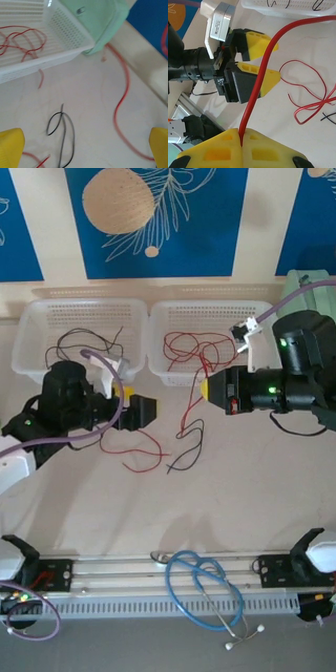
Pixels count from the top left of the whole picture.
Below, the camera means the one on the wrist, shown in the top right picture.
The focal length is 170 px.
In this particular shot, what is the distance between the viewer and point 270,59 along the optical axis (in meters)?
0.59

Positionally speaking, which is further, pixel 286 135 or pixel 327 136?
pixel 286 135

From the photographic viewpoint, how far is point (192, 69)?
0.27 m

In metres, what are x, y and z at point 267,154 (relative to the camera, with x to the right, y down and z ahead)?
(0.007, 0.031, 0.075)

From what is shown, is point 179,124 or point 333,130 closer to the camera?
point 333,130

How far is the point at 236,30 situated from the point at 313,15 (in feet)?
0.79

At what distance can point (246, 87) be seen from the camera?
0.23m

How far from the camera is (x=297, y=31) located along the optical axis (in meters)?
0.56

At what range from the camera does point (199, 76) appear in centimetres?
27.3

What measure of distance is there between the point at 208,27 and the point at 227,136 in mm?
179

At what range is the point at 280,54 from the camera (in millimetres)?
573

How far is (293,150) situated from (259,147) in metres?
0.01

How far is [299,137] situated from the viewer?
467mm

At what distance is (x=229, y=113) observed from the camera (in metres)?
0.62

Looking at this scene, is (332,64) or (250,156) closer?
(250,156)

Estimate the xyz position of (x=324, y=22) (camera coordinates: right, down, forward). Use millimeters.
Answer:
(219, -188, 513)

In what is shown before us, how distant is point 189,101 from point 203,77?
0.55 meters

